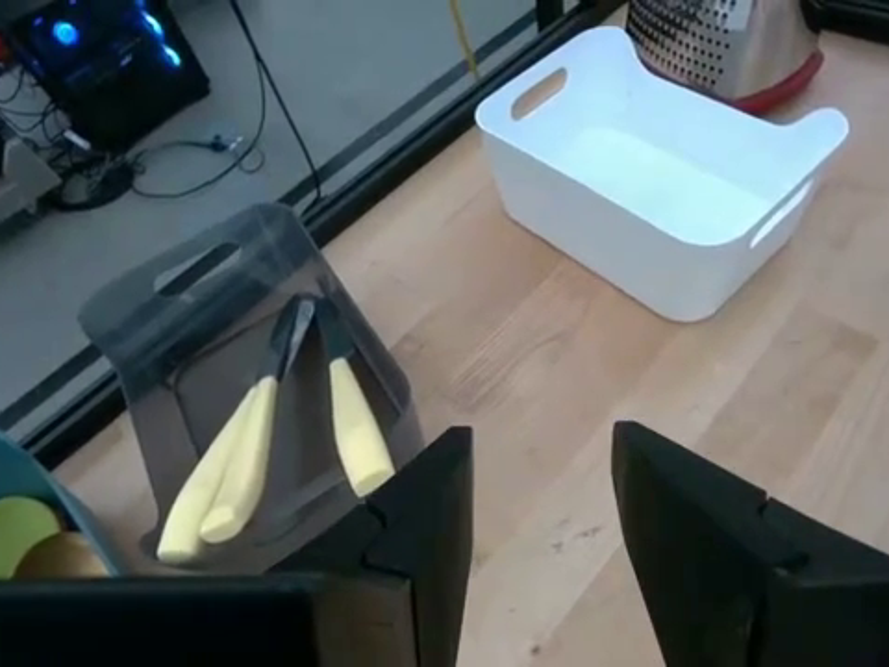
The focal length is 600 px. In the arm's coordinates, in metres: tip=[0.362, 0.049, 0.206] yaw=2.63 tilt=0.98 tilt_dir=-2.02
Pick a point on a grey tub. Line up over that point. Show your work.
Grey tub: pixel (189, 306)
Where the gripper would land: (546, 645)
Error right in the image ≈ -0.218 m
Error up in the image ≈ 0.195 m
Image right, in the arm's axes = (cos(yaw), sin(yaw)) = (cos(2.63), sin(2.63)) = (-0.872, 0.490)
Image up, in the arm's axes = (-sin(yaw), cos(yaw)) = (-0.490, -0.872)
Move = error right × image right + error up × image up = -0.218 × (-0.872, 0.490) + 0.195 × (-0.490, -0.872) = (0.095, -0.277) m
Target = tip + move = (0.362, 0.049) + (0.095, -0.277) = (0.457, -0.228) m
Distance to move = √(0.095² + (-0.277)²) = 0.293 m
Already lined up (within 0.02 m)? 0.293 ≥ 0.02, so no
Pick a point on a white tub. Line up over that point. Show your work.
White tub: pixel (663, 251)
Where the gripper would land: (546, 645)
Error right in the image ≈ 0.075 m
Error up in the image ≈ 0.180 m
Image right, in the arm's axes = (cos(yaw), sin(yaw)) = (cos(2.63), sin(2.63)) = (-0.872, 0.490)
Image up, in the arm's axes = (-sin(yaw), cos(yaw)) = (-0.490, -0.872)
Move = error right × image right + error up × image up = 0.075 × (-0.872, 0.490) + 0.180 × (-0.490, -0.872) = (-0.154, -0.120) m
Target = tip + move = (0.362, 0.049) + (-0.154, -0.120) = (0.208, -0.071) m
Distance to move = √((-0.154)² + (-0.120)²) = 0.195 m
Already lined up (within 0.02 m)? 0.195 ≥ 0.02, so no
